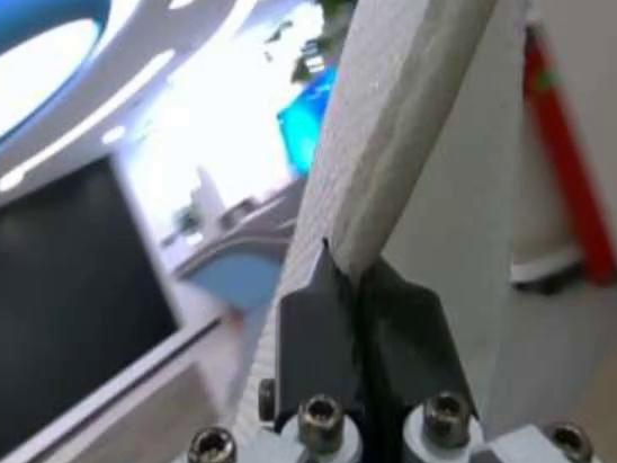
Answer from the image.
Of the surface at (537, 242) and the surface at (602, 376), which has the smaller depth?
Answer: the surface at (602, 376)
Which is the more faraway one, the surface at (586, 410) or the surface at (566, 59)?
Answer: the surface at (566, 59)
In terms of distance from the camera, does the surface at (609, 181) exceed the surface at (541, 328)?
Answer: no
